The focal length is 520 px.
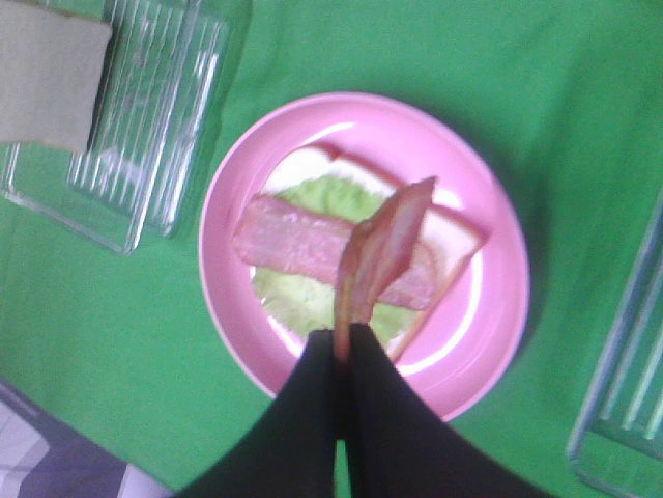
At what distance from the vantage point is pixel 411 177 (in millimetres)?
314

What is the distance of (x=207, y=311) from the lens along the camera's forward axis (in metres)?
0.39

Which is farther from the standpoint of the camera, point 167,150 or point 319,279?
point 167,150

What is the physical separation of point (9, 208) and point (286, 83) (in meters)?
0.30

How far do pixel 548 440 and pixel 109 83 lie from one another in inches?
15.69

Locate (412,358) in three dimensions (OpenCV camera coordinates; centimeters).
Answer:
(5.0, 8.0, 32.4)

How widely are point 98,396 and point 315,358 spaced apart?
0.41m

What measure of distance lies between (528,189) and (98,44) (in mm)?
328

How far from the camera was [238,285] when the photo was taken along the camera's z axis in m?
0.36

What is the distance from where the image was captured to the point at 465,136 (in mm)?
309

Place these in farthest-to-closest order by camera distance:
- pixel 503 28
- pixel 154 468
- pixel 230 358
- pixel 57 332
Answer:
1. pixel 57 332
2. pixel 154 468
3. pixel 230 358
4. pixel 503 28

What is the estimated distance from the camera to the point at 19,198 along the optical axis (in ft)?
1.49

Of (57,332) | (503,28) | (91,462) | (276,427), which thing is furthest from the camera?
(91,462)

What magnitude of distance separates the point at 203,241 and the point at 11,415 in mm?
854

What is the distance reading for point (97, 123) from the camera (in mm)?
420

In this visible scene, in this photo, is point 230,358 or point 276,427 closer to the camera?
point 276,427

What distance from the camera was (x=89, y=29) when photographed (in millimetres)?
385

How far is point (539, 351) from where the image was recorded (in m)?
0.30

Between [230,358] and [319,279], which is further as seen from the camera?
[230,358]

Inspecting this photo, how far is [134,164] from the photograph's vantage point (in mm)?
407

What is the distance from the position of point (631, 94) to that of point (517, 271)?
0.361ft

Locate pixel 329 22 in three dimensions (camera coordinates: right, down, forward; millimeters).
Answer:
(-1, -135, 340)

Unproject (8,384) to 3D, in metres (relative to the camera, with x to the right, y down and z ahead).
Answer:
(-0.303, 0.145, 0.491)
